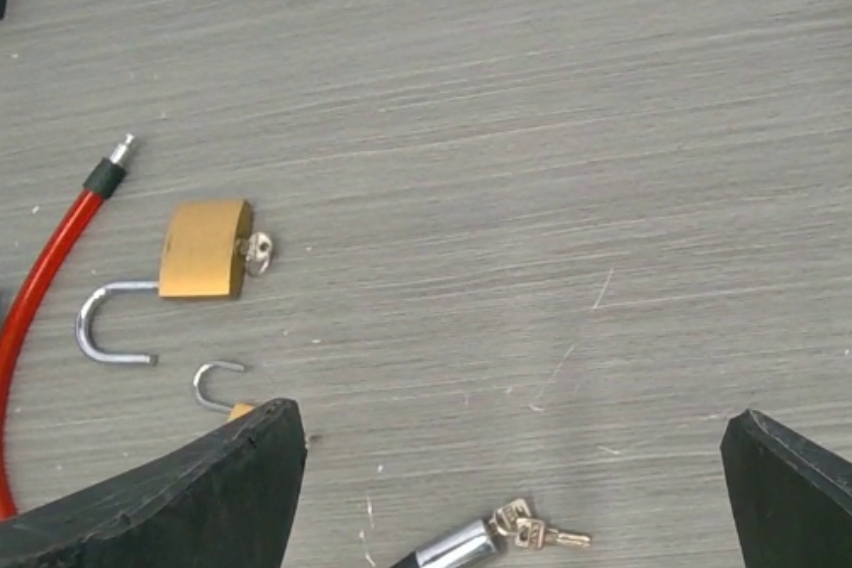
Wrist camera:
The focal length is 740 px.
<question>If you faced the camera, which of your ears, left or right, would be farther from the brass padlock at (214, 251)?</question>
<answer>left</answer>
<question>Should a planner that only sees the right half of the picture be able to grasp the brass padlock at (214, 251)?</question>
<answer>no</answer>
